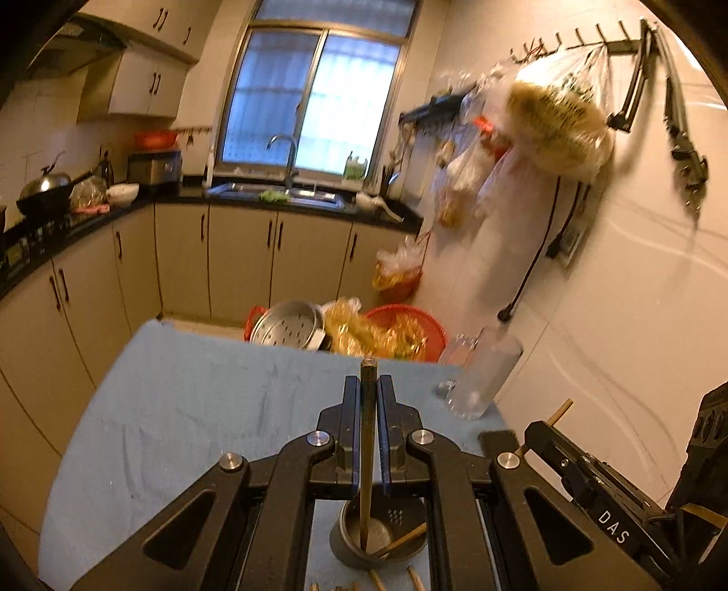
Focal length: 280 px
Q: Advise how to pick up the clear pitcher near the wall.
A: Grip it firmly by its handle and keep it upright while lifting gently.
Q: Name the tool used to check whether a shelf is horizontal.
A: A spirit level
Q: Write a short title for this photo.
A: Gripper at work in a kitchen
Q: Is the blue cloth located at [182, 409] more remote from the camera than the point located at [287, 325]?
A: nope
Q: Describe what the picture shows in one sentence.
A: A dark gripper holds a thin stick over a round holder on a blue-covered table, with cabinets, a sink and a window in the kitchen behind.
